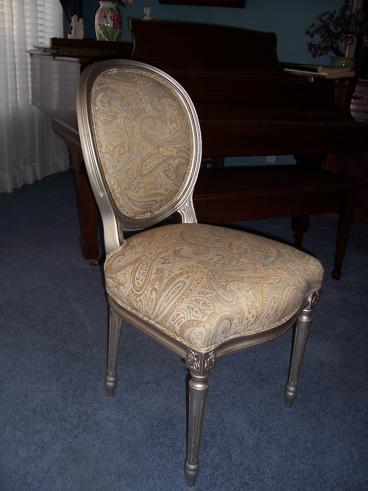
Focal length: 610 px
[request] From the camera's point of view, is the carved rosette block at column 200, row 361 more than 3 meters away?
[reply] no
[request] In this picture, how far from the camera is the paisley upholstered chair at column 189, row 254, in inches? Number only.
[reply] 68.1
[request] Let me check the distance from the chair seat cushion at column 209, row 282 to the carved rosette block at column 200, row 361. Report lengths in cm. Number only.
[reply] 20.7
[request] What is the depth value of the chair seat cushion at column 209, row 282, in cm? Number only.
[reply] 162.3
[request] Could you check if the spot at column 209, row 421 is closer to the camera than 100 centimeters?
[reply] no
